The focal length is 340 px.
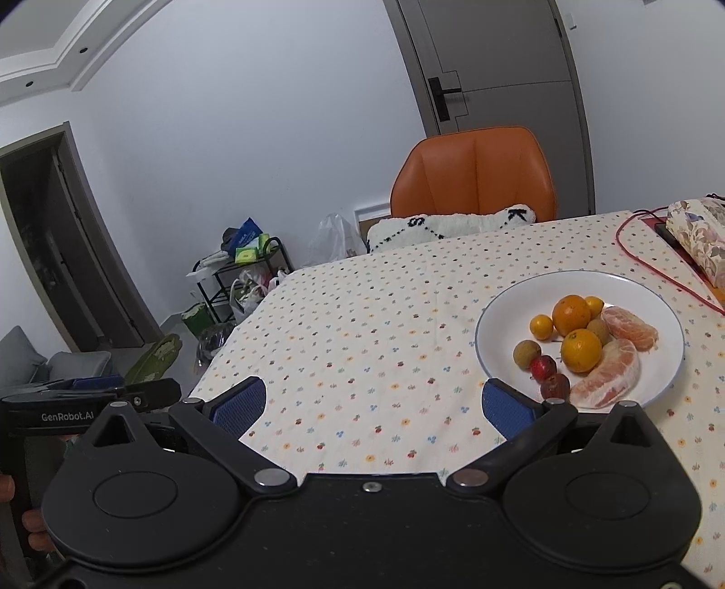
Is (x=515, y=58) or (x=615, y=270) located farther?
(x=515, y=58)

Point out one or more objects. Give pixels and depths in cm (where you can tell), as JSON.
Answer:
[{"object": "floral pouch", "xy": [700, 238]}, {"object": "white plate", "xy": [508, 305], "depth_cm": 34.1}, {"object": "red cable", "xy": [655, 270]}]

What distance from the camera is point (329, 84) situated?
1.512m

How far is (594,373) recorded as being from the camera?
23.8 centimetres

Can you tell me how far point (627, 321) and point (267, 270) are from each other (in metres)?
1.933

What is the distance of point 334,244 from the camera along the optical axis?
174.7 centimetres

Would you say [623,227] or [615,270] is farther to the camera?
[623,227]

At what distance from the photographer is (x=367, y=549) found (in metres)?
0.040

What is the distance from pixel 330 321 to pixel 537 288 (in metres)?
0.285

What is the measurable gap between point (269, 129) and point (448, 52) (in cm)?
105.5

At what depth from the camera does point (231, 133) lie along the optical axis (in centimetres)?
171.2

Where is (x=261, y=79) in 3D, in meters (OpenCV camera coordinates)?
(-0.618, -1.230, 1.521)

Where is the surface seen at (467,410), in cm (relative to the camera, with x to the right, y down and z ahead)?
(8.4, 9.7, 28.1)

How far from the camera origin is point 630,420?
6.7 cm

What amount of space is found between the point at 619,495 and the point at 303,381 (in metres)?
0.370

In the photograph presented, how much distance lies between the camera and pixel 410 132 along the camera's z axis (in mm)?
1600

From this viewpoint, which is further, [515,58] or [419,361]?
[515,58]

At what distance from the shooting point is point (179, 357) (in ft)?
6.885
